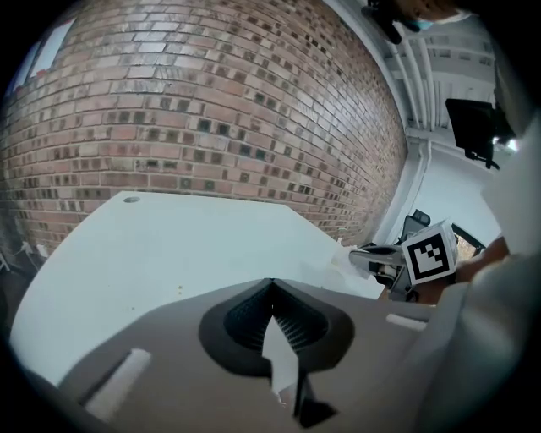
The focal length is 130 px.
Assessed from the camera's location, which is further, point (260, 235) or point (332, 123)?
point (332, 123)

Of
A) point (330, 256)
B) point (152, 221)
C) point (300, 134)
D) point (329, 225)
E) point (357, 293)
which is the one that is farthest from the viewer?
point (329, 225)

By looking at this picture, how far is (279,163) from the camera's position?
627 millimetres

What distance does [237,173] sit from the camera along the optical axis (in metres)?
0.56

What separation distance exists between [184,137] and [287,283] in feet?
1.87

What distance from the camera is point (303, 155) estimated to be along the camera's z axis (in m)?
0.67

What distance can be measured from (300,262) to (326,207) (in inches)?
32.11

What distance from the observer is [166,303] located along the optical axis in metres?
0.12

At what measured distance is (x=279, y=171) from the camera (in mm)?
647

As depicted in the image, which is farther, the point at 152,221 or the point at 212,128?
the point at 212,128

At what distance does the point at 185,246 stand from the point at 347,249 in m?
0.35

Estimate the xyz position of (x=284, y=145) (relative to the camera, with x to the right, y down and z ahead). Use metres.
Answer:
(0.075, -0.354, 0.594)

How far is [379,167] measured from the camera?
120.7 cm

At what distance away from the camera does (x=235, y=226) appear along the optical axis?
36.8cm

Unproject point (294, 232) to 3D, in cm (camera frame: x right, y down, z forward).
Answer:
(8.8, 5.7, 44.0)

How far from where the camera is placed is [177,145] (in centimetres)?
38.9

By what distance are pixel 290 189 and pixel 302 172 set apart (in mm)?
124

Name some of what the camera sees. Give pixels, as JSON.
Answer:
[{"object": "thin white scrap", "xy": [279, 356]}]
